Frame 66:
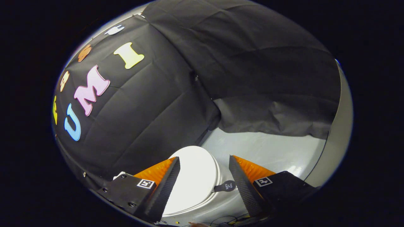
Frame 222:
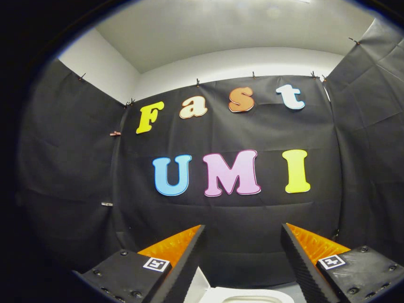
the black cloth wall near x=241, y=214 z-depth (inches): 32.5
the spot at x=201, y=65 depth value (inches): 68.0
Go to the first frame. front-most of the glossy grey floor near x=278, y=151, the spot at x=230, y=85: glossy grey floor near x=278, y=151
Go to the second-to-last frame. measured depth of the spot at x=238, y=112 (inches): 34.1
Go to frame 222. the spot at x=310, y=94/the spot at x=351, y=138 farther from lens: spot at x=310, y=94
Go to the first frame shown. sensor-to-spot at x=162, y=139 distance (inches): 30.1
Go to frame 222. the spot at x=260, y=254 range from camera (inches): 27.4
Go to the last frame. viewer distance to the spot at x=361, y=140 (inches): 20.9
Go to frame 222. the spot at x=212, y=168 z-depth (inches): 39.2
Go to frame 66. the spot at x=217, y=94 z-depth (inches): 32.6
